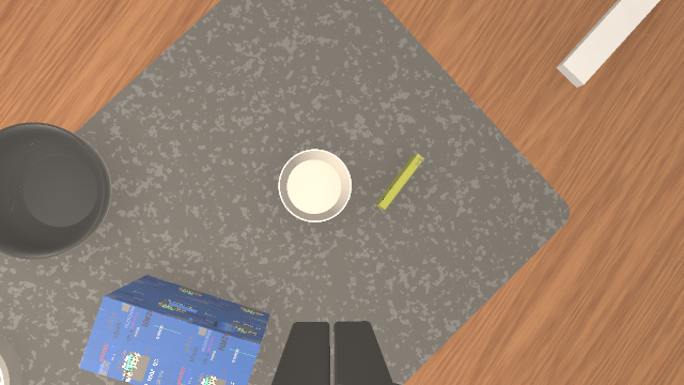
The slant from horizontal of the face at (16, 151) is 52 deg.
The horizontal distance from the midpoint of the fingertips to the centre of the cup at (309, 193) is 4.1 cm.
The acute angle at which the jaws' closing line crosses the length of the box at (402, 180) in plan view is 52 deg.
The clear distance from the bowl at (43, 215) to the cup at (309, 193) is 13.9 cm.
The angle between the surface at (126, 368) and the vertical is 90 deg.
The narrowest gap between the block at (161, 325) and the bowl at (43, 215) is 4.9 cm.
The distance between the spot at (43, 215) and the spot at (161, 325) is 16.9 cm.
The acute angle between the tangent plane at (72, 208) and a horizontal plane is 0 deg.
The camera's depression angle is 86 deg.
